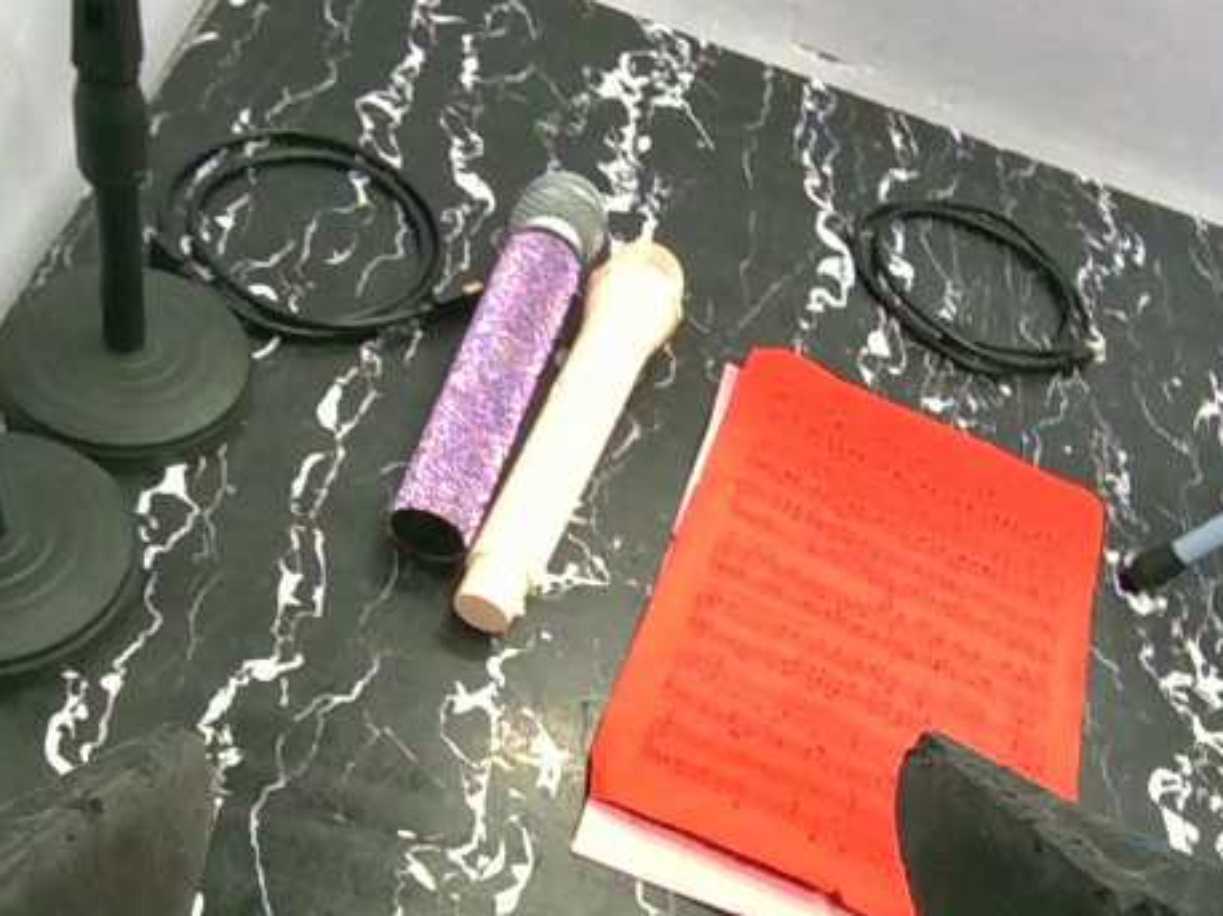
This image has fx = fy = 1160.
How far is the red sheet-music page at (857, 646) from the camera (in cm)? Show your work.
Real size: about 21.0 cm
Edges: (666, 562), (1079, 745)
Apparent size = sqrt((1079 - 666)^2 + (745 - 562)^2) = 452 px
Depth = focal length * real size / apparent size = 1160 * 21.0 / 452 = 53.9 cm
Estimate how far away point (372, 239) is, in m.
0.597
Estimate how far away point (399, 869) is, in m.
0.424
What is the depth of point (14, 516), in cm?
44.0
